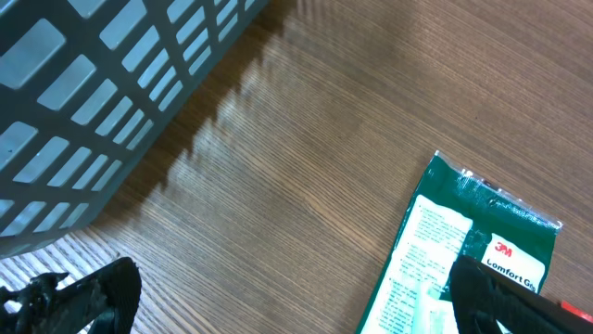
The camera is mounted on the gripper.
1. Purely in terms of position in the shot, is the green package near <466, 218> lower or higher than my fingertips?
higher
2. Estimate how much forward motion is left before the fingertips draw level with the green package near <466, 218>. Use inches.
5.8 in
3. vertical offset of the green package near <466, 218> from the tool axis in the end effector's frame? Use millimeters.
down 85 mm
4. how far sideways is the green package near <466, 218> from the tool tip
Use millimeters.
right 150 mm
